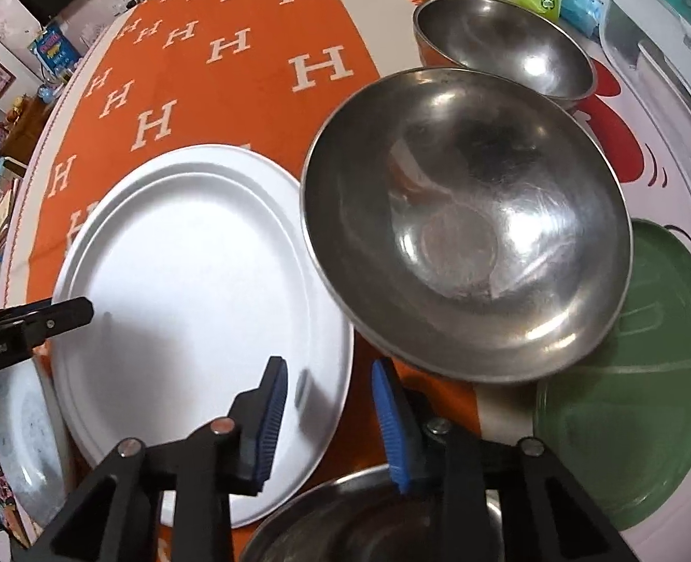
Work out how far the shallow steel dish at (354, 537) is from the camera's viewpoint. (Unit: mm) Around 109 mm.
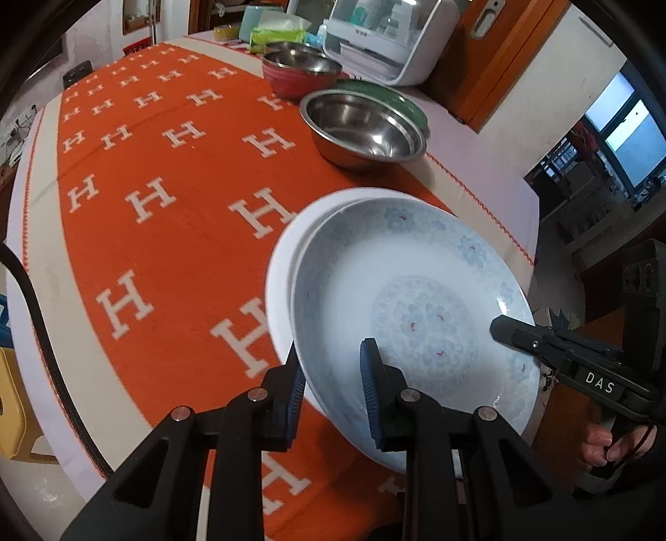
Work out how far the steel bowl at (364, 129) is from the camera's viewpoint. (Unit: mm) Around 300 mm.
